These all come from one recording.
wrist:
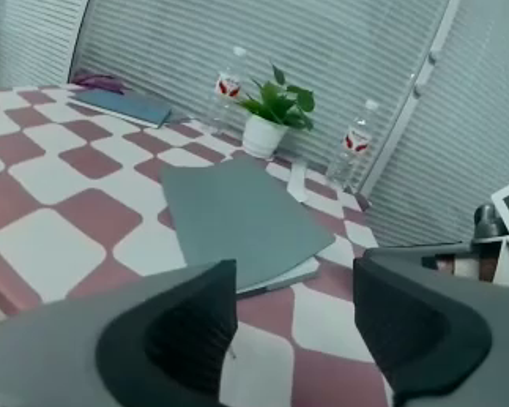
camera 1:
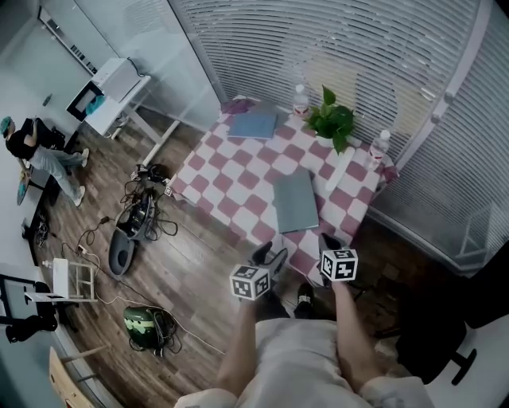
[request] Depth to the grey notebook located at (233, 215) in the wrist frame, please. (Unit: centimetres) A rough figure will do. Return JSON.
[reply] {"result_cm": 29}
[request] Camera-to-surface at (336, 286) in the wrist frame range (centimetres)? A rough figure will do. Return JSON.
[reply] {"result_cm": 28}
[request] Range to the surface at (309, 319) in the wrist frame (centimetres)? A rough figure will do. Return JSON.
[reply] {"result_cm": 23}
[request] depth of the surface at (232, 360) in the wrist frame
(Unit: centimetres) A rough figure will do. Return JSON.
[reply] {"result_cm": 18}
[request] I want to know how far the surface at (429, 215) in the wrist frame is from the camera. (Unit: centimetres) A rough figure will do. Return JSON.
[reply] {"result_cm": 69}
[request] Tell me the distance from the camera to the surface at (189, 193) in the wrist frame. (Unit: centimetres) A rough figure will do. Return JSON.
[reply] {"result_cm": 32}
